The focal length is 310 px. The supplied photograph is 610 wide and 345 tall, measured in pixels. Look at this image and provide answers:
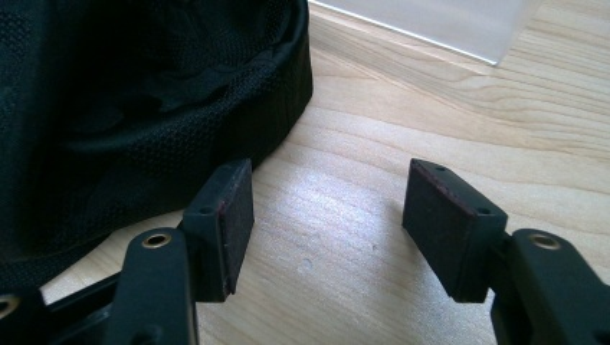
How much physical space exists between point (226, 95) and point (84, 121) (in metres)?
0.037

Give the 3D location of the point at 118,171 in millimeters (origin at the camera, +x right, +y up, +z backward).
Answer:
(-50, 0, -85)

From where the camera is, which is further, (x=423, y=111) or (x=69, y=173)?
(x=423, y=111)

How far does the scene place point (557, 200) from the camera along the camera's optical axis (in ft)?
0.390

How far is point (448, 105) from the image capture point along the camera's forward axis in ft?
0.465

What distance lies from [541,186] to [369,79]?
84 mm

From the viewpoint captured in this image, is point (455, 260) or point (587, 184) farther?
point (587, 184)

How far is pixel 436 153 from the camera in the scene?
129mm

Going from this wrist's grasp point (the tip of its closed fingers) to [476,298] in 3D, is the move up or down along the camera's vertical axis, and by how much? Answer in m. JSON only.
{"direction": "down", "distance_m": 0.023}

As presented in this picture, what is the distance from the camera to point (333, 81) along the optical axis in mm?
149

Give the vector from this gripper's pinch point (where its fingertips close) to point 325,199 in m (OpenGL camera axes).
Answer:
(-0.001, -0.004, -0.007)

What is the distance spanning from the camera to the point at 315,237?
11.2 centimetres

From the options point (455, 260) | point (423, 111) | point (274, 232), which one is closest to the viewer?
point (455, 260)

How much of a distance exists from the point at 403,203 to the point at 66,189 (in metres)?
0.106

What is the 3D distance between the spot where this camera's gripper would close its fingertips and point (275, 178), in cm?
2.3

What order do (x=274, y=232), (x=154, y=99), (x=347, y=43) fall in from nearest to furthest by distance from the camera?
(x=154, y=99), (x=274, y=232), (x=347, y=43)

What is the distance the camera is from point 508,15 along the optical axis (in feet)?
0.485

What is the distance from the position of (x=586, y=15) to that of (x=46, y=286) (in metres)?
0.280

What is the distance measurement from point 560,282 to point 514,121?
4.23 inches

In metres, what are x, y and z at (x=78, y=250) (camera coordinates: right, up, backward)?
(-0.077, -0.027, -0.105)

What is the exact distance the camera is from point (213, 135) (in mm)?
92

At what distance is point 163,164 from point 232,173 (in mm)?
20

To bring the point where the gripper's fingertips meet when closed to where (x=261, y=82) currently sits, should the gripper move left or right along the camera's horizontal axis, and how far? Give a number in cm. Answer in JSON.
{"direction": "left", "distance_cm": 2.2}

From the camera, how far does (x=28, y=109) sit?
66 mm

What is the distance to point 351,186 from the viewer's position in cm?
12.2

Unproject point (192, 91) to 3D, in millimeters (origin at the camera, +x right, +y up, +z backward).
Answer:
(-35, 25, -98)
